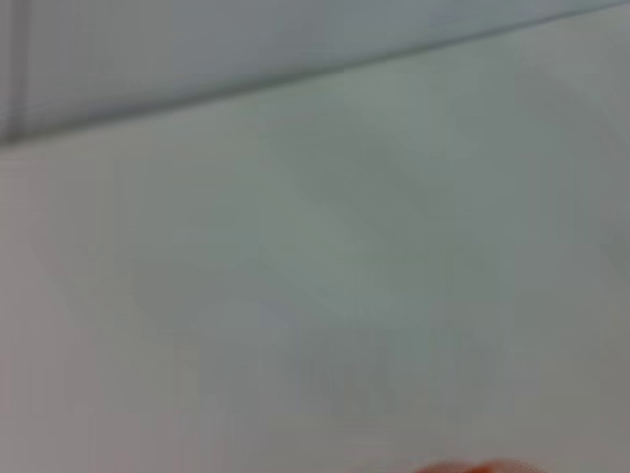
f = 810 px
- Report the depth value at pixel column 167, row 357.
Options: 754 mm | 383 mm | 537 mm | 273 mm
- 383 mm
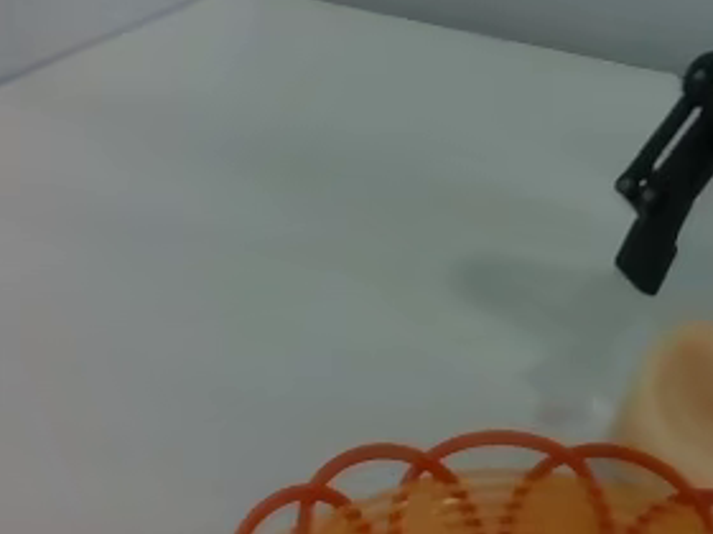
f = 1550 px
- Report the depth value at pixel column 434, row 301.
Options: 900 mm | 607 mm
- 607 mm
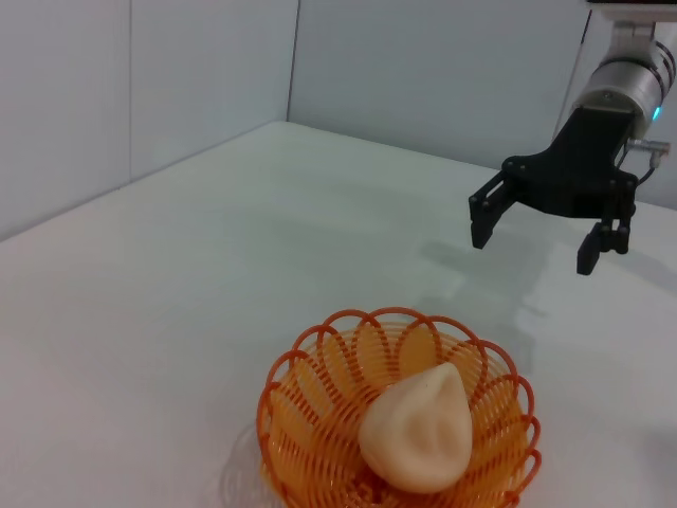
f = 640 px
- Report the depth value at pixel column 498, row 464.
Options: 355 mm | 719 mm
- 355 mm
